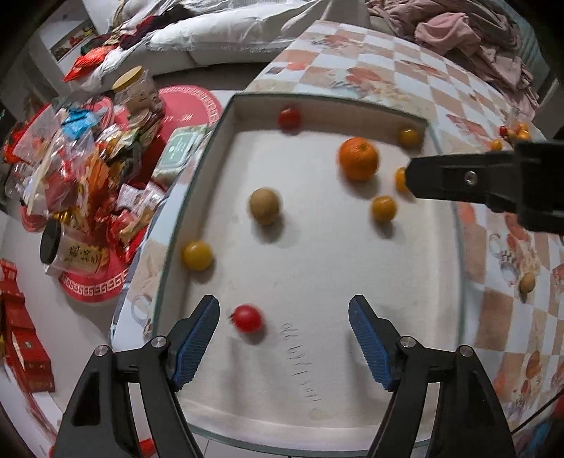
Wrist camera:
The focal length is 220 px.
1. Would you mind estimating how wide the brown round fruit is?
2 cm
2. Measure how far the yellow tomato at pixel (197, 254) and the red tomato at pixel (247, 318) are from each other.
6 cm
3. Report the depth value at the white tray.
12 cm
